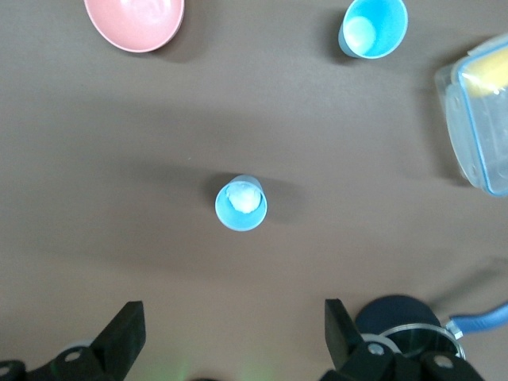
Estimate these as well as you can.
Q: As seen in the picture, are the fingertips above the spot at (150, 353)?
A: Yes.
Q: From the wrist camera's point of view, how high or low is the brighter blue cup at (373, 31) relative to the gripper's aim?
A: Up: 26cm.
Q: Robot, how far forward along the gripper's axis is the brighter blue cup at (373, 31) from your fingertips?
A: Approximately 30cm.
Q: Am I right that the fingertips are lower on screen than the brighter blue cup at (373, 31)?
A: Yes.
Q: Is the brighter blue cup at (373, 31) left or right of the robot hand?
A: Right.
